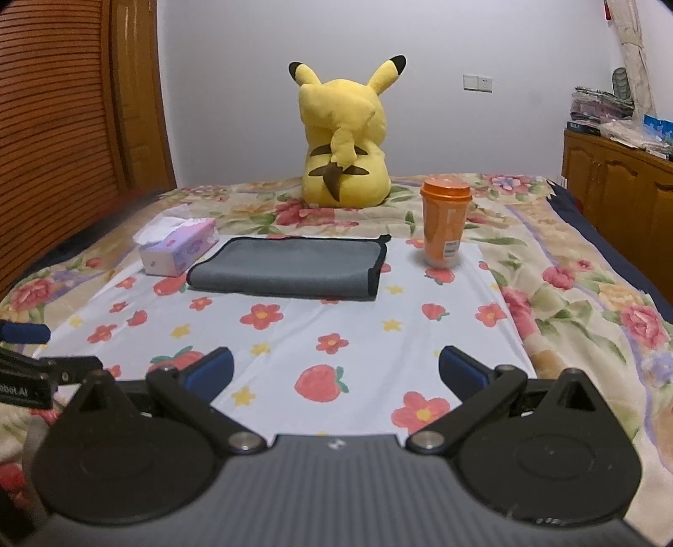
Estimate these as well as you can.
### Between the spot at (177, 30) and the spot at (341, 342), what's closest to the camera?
The spot at (341, 342).

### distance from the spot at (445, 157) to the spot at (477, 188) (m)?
0.84 m.

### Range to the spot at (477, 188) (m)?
0.91 m.

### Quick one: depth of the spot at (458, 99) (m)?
1.45 m.

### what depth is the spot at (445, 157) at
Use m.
1.64 m.

